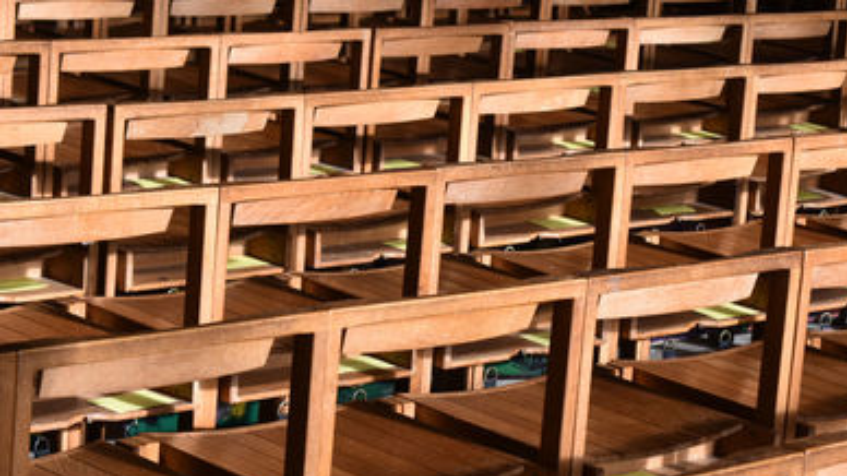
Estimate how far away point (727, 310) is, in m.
7.630
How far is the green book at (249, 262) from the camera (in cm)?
749.9
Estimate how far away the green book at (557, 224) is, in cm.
838.6
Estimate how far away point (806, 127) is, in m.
10.118
